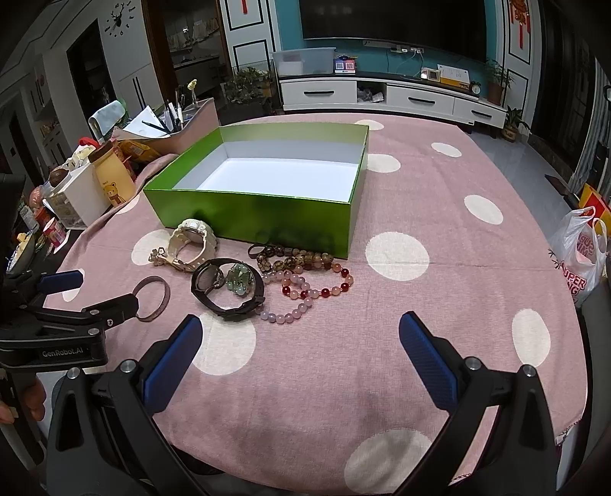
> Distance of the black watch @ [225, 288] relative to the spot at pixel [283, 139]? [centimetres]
26.8
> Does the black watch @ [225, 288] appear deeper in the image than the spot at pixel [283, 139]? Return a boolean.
False
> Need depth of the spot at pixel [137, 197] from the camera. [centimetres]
39.5
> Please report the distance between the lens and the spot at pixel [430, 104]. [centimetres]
143.1
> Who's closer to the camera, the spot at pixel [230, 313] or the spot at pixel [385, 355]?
spot at pixel [385, 355]
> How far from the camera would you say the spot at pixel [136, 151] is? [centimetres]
42.4
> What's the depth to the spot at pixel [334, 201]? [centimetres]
19.0
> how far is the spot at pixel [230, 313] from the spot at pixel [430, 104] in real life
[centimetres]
204.9
